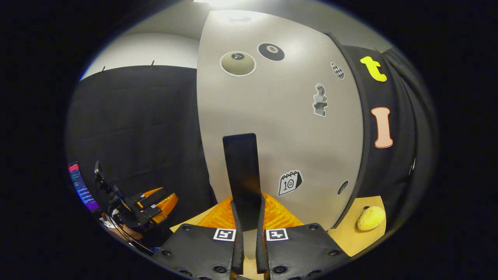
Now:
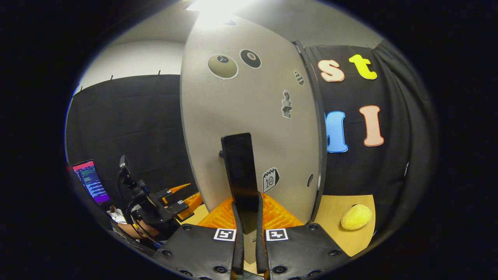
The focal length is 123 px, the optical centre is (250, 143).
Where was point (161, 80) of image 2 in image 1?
[155, 71]
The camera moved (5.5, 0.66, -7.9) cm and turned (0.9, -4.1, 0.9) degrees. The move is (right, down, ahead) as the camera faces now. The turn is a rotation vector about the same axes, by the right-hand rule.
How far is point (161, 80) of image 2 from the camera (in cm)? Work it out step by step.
In image 1: (155, 71)
Lens distortion: too large to triangulate
Depth ≈ 72.1 cm
